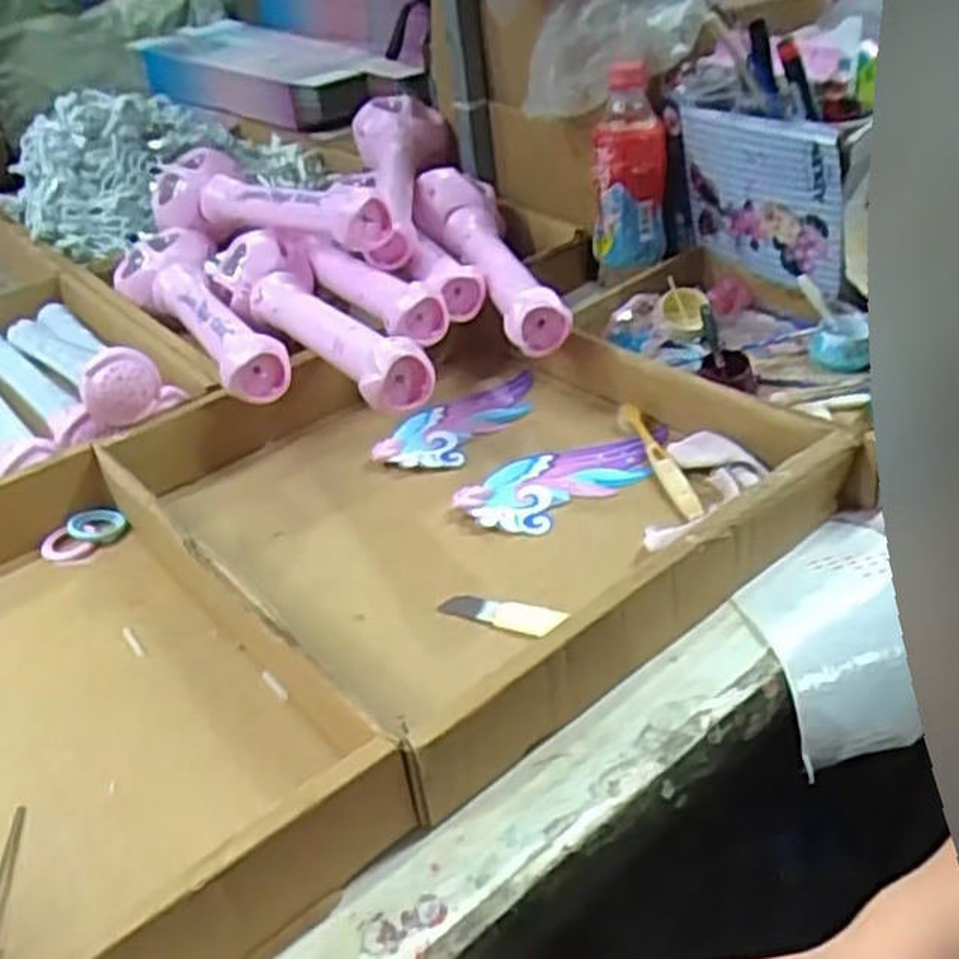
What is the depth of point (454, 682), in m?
0.59
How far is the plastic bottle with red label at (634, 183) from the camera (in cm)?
82.4
